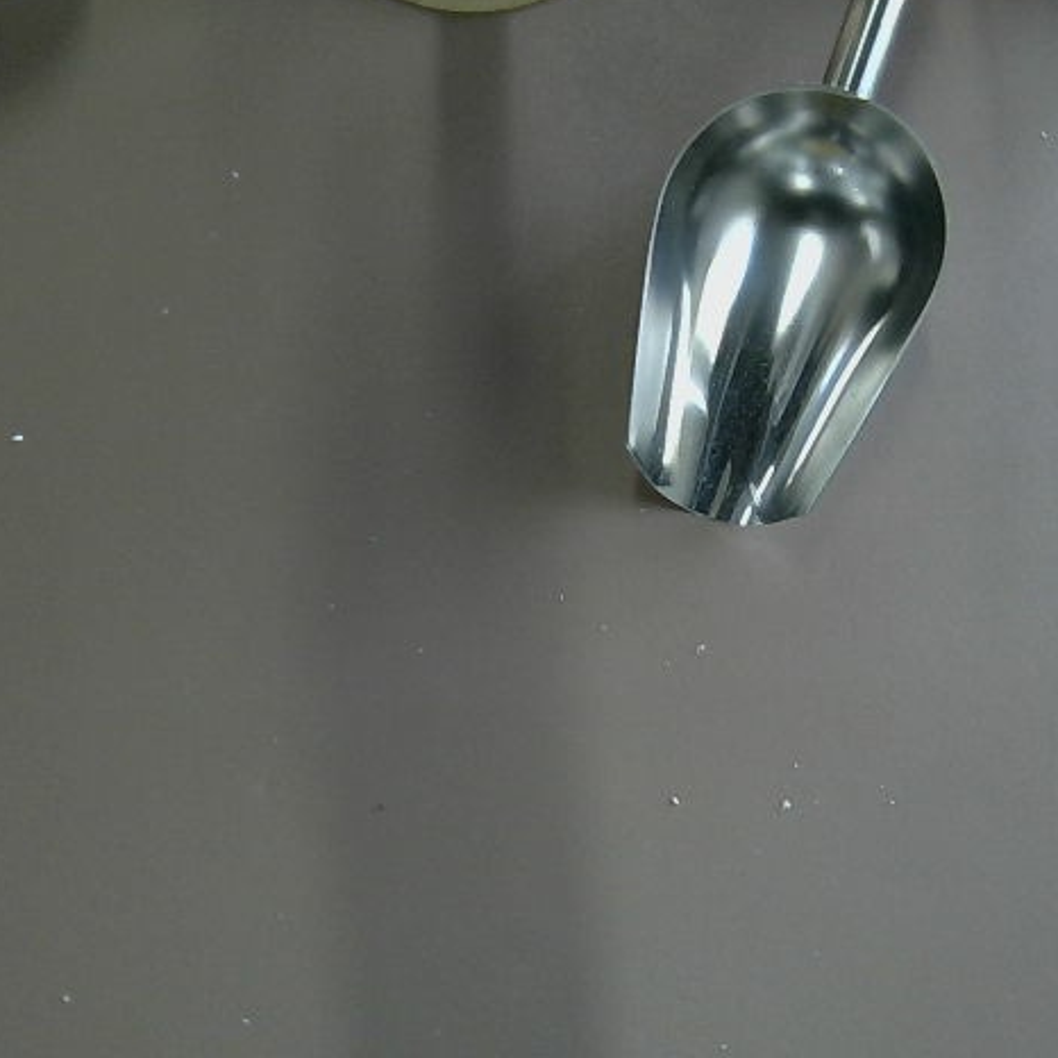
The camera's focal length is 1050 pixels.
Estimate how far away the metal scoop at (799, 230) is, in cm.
35.3
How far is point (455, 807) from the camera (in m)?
0.377
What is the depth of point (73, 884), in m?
0.377
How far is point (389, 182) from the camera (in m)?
0.391
